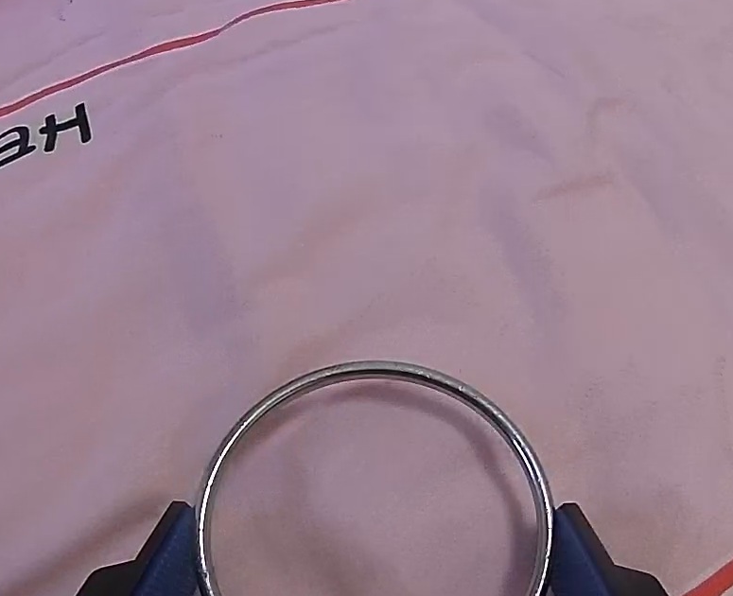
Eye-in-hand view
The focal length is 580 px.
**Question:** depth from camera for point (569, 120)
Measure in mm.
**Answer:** Around 188 mm.

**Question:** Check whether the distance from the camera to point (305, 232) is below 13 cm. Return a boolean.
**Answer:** False

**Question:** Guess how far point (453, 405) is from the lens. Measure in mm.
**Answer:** Around 131 mm.

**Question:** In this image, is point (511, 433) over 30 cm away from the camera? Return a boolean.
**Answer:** False

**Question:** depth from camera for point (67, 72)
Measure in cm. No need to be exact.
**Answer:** Around 20 cm.

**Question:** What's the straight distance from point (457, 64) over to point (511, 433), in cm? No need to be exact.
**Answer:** Around 14 cm.

